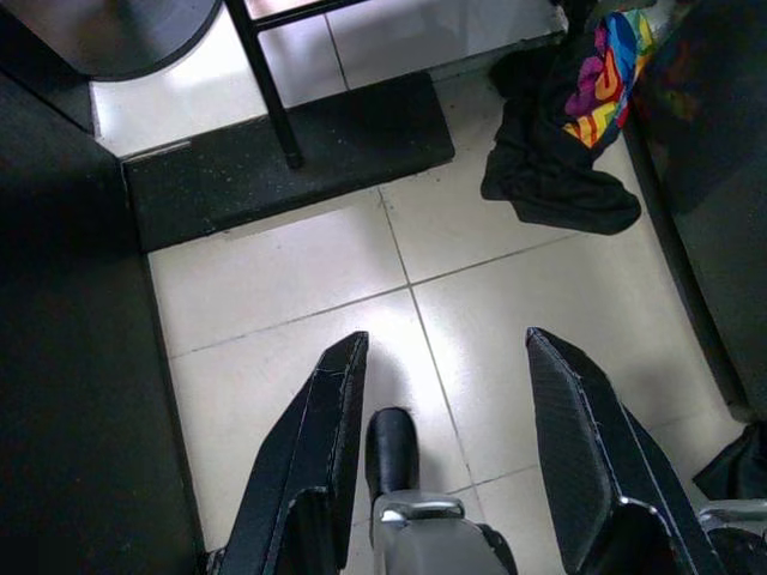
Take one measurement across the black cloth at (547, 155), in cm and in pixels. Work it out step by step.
Actual span ≈ 27.7 cm
Opposite edges: (519, 52), (568, 227)
Span in the image = sqrt((568 - 519)^2 + (227 - 52)^2) = 182 px
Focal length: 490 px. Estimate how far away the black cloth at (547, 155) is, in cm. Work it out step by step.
Depth = focal length * actual span / span in the image = 490 * 27.7 / 182 = 74.6 cm
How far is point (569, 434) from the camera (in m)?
0.08
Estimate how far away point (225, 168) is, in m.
0.71
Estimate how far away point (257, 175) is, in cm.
70.2
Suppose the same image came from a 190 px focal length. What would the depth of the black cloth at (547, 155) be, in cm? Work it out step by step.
Depth = focal length * actual span / span in the image = 190 * 27.7 / 182 = 28.9 cm
